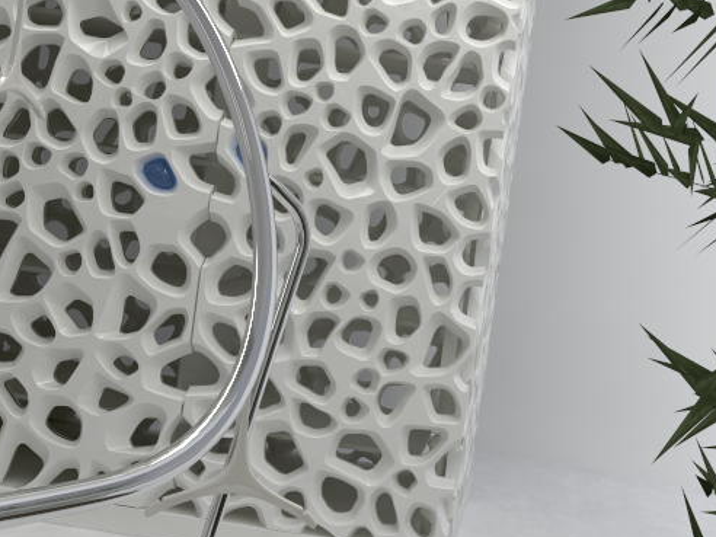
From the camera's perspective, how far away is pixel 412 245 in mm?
4522

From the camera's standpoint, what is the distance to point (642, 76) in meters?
6.56

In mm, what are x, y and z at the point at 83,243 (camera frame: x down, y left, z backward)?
(-90, 972, -4712)

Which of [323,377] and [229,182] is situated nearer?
[229,182]

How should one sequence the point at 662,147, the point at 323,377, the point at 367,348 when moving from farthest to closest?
the point at 662,147 > the point at 323,377 > the point at 367,348

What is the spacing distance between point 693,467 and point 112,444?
3.26 m

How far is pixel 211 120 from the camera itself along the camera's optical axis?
461 cm

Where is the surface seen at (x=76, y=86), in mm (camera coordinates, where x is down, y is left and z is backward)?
(-813, 1248, -5869)

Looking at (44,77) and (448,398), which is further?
(44,77)

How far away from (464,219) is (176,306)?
1.07 m

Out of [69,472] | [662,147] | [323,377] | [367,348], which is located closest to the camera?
[367,348]

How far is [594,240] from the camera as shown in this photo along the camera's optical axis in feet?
21.8

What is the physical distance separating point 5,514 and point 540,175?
4.80 m

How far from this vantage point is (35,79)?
571 cm

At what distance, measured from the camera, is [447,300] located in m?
4.51

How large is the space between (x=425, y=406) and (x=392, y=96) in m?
1.09

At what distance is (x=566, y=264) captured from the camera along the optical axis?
21.9 feet

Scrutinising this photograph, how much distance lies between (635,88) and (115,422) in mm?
3292

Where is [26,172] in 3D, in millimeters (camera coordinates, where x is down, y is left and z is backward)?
(-345, 1176, -4731)

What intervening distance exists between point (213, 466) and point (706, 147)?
324cm

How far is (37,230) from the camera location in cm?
476

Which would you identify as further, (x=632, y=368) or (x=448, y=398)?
(x=632, y=368)

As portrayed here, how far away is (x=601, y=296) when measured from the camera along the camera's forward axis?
262 inches
